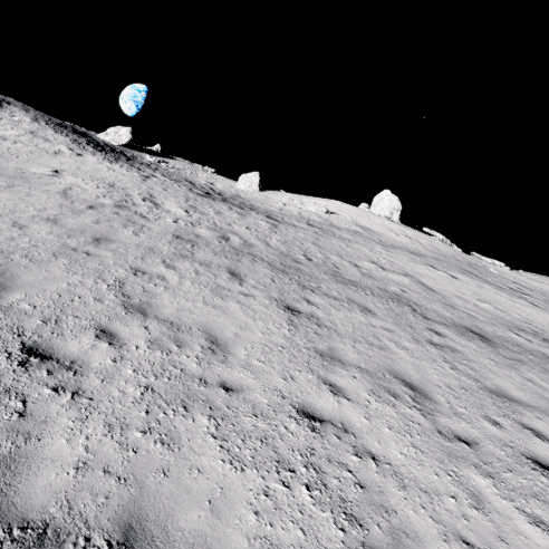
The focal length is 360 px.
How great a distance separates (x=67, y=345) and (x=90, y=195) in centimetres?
1182

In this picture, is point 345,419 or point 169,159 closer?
point 345,419

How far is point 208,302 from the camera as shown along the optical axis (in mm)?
8608

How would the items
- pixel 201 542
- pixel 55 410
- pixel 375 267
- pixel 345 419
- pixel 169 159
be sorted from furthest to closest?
pixel 169 159, pixel 375 267, pixel 345 419, pixel 55 410, pixel 201 542

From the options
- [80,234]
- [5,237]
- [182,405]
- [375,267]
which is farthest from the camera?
[375,267]

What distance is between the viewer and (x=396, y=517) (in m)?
4.35

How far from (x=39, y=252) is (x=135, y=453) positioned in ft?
21.1

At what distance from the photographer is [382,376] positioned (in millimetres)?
7509

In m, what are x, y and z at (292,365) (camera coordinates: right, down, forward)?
(0.36, 1.72, 6.96)

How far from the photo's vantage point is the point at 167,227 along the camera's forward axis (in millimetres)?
14214

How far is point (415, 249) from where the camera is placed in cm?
2766

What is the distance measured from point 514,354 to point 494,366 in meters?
1.95

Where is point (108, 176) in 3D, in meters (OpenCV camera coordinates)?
(-9.81, -5.85, 21.20)

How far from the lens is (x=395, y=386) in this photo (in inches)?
286

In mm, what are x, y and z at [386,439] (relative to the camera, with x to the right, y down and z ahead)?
(1745, 2529, 5650)

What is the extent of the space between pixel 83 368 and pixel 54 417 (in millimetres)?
990

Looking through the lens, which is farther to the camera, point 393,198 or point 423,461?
point 393,198

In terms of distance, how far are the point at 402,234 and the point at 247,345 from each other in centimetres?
2772

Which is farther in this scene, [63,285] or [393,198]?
[393,198]

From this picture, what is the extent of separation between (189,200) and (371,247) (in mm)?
12220

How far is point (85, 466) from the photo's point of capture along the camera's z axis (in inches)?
153

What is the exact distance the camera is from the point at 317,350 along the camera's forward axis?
25.6ft

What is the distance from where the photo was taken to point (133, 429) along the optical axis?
451 centimetres
